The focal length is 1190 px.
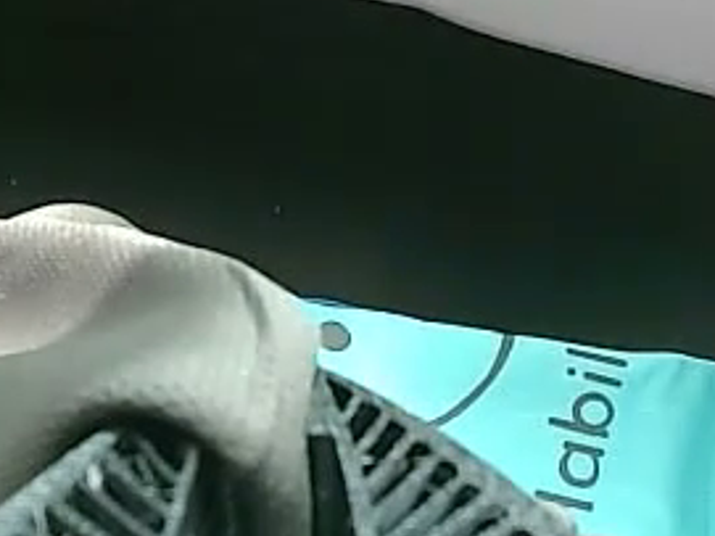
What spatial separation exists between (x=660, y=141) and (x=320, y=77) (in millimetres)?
143

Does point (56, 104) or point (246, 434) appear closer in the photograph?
point (246, 434)

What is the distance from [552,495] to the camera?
0.372 m

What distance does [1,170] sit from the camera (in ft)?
1.327

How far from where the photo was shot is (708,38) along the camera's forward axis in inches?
19.22

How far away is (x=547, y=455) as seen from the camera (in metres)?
0.375

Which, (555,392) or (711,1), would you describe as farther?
(711,1)

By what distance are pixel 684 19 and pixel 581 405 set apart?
0.185 m

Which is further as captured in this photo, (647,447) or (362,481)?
(647,447)

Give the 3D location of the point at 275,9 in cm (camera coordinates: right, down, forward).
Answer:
(-3.2, -10.2, 46.6)

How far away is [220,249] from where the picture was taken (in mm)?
413

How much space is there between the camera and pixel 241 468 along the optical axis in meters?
0.120

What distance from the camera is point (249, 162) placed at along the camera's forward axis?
0.432 meters

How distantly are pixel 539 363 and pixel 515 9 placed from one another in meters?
0.170

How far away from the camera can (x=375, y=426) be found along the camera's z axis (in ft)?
0.398

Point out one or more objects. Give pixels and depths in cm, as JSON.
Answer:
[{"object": "turquoise shirt", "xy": [660, 444], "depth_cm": 37.7}]

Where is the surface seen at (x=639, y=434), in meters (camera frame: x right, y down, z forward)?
(0.088, 0.051, 0.379)

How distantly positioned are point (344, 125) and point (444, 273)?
69 millimetres
